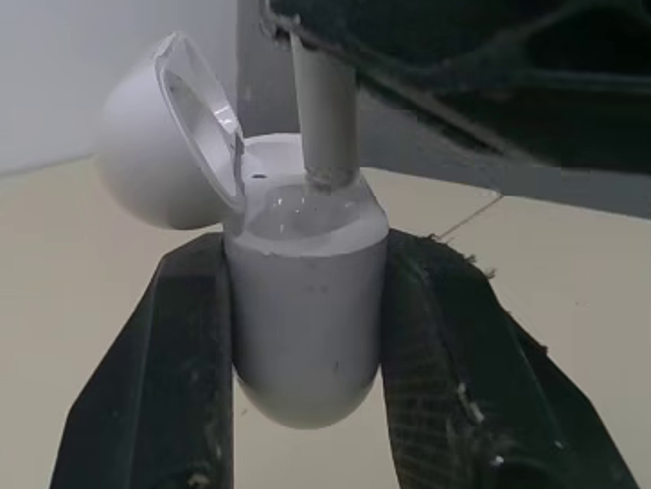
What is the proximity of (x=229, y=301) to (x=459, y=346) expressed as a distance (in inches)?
0.98

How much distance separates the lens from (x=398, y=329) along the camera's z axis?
0.268ft

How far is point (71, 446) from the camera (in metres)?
0.061

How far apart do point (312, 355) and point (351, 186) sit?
0.021 m

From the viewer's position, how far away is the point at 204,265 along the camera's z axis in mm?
80

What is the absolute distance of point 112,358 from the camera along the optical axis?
2.66 inches

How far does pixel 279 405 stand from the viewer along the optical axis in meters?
0.087

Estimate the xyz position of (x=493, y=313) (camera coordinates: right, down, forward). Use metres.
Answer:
(0.017, 0.007, 0.074)

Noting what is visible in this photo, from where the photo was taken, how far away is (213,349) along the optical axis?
68 millimetres

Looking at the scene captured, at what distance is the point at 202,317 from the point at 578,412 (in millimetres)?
36

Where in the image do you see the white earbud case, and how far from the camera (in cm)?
(303,313), 8.1 cm

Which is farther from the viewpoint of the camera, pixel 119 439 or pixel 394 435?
pixel 394 435

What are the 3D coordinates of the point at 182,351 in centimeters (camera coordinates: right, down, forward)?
(-1.4, 1.0, 6.8)

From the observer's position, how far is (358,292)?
3.24 inches

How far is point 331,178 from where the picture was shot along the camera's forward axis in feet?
0.276
